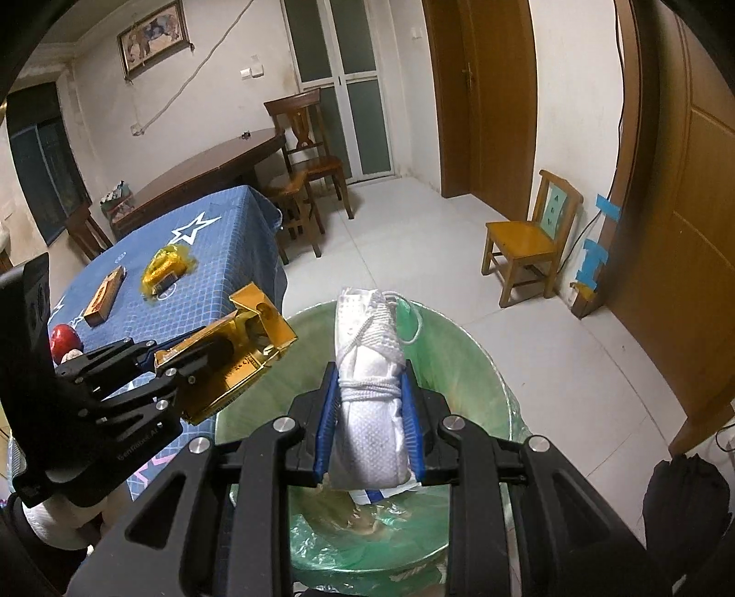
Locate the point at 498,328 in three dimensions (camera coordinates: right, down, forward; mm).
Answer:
(520, 98, 1060)

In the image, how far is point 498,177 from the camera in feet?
5.088

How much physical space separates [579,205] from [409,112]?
1710 mm

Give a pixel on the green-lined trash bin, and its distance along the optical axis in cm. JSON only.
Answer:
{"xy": [483, 381], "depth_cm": 20.8}

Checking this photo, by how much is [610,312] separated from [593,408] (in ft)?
1.789

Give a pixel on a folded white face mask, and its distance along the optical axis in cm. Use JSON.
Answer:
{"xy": [371, 404], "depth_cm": 10.3}

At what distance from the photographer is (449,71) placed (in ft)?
4.296

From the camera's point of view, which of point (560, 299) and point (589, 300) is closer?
point (589, 300)

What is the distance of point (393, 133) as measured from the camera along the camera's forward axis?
6.904 ft

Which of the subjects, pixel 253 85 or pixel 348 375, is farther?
pixel 253 85

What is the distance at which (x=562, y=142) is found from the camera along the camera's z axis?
777 mm

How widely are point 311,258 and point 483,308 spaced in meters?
0.993

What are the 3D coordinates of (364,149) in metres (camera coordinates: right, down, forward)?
(-0.056, -1.362, 2.219)

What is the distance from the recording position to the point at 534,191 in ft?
3.521

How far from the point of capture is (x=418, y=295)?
1271 mm

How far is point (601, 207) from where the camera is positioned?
71.9 cm

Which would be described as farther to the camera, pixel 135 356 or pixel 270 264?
pixel 270 264

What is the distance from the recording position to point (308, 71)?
63.27 inches

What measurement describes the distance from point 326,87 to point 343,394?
2452 mm
